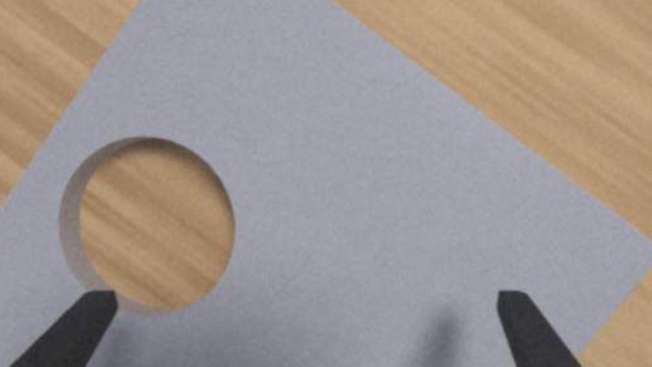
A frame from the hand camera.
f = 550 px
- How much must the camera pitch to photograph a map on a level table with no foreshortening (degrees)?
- About 7°
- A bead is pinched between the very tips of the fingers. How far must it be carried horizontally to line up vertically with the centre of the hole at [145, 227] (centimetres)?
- About 5.1 cm
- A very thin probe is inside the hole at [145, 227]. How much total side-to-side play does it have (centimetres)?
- About 5.0 cm
